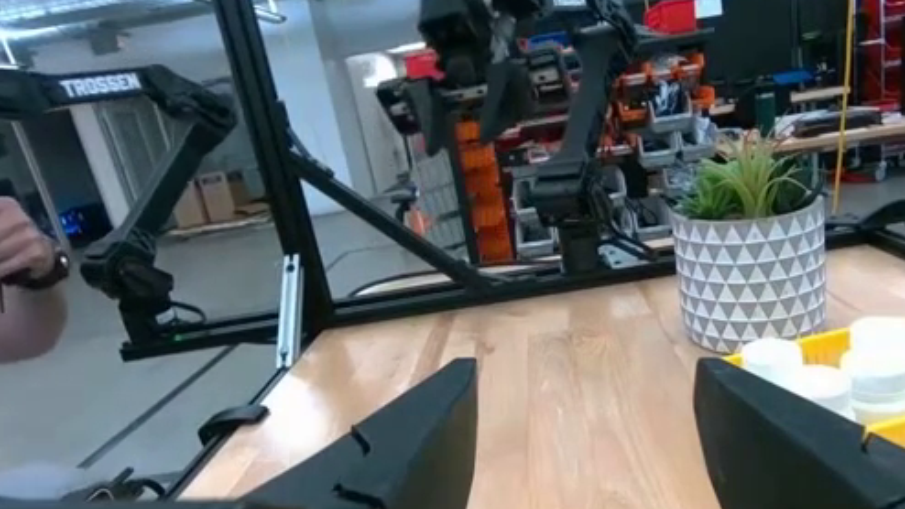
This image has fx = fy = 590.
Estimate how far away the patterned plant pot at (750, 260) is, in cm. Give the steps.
Physical size ≈ 12.4 cm
Edge pixels: (680, 286), (823, 270)
Apparent size = sqrt((823 - 680)^2 + (286 - 270)^2) = 144 px
Distance = focal length * physical size / apparent size = 590 * 12.4 / 144 = 50.8 cm
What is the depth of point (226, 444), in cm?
53.4
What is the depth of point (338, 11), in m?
4.818
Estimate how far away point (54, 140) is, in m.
4.557
